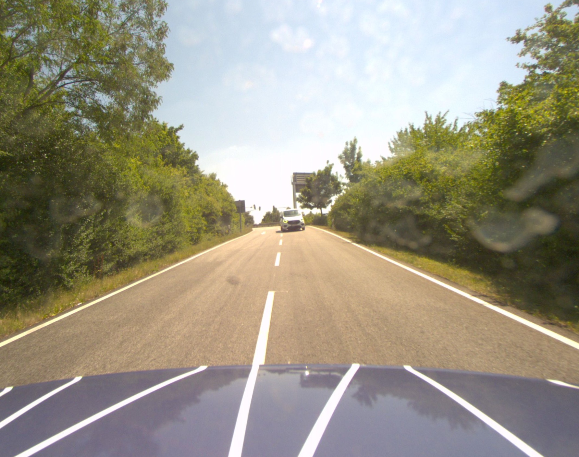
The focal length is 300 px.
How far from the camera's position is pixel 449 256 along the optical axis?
9.44m

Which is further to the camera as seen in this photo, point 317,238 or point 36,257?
point 317,238

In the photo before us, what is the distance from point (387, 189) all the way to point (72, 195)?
12.8m

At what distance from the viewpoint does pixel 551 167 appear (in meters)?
5.81

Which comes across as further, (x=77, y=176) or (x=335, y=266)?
(x=335, y=266)

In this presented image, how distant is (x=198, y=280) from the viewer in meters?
7.73

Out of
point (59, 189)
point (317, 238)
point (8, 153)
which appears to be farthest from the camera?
point (317, 238)

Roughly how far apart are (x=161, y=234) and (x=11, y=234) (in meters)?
5.73

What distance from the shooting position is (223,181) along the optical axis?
54.0 metres

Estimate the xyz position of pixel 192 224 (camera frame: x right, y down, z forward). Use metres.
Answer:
(-6.19, -0.27, 18.03)

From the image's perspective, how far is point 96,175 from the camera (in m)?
7.87

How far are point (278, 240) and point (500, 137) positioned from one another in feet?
41.7

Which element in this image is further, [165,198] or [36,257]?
[165,198]

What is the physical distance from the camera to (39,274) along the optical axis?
598 cm

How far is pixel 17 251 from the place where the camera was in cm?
572

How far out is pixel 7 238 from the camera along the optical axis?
5.69 meters

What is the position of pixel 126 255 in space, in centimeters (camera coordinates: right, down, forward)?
(-497, 82, 843)

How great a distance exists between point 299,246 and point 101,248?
8945 mm

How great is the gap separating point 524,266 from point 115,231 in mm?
10587

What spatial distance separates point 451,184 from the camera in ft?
35.7

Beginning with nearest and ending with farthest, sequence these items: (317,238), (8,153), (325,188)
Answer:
1. (8,153)
2. (317,238)
3. (325,188)

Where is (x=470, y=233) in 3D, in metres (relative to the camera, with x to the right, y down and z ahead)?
(5.06, 0.10, 9.10)

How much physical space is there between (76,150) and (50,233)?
2.13 metres
